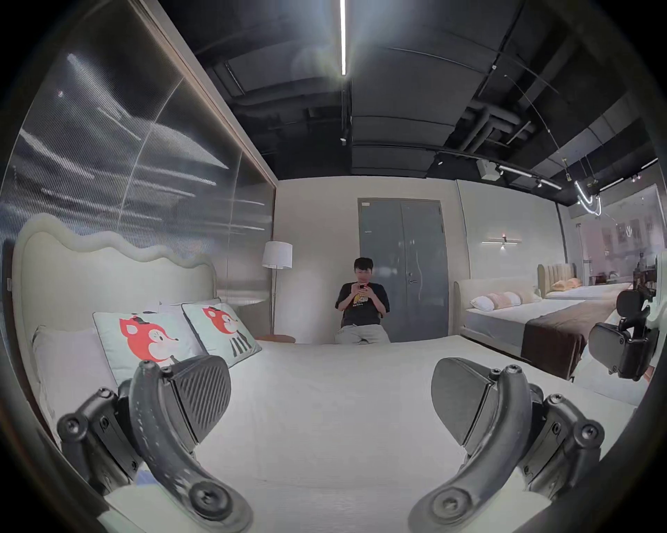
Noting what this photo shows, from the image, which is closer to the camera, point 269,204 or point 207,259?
point 207,259

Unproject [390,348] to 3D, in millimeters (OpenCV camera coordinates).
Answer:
(380, 552, 1217)

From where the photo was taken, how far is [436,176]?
312.7 cm

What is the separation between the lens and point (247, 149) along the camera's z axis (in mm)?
2078

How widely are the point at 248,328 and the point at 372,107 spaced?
2.944 m

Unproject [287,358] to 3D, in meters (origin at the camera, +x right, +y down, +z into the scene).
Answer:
(-0.271, 0.547, 1.063)

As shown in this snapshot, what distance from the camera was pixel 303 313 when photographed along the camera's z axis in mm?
2940

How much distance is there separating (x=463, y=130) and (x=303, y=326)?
178.40 inches

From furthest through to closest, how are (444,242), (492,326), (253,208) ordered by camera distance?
(444,242)
(253,208)
(492,326)

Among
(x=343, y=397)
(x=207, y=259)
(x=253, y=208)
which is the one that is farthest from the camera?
(x=253, y=208)

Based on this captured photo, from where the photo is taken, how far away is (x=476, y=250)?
289.1 cm

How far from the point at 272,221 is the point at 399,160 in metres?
2.300

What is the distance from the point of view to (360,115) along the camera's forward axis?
1.829 meters

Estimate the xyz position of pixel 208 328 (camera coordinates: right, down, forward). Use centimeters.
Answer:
(-67.0, 33.0, 88.4)

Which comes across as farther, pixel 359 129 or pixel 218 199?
pixel 359 129

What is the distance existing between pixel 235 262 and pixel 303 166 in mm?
2272

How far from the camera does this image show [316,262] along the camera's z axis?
3039 millimetres

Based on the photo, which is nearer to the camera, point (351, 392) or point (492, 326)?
point (351, 392)

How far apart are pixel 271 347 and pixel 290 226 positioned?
2.267 meters

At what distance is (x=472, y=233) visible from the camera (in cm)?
292.8

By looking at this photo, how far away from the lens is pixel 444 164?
3.131 metres

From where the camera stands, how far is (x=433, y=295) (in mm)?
2907

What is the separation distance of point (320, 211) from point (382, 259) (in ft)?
4.151
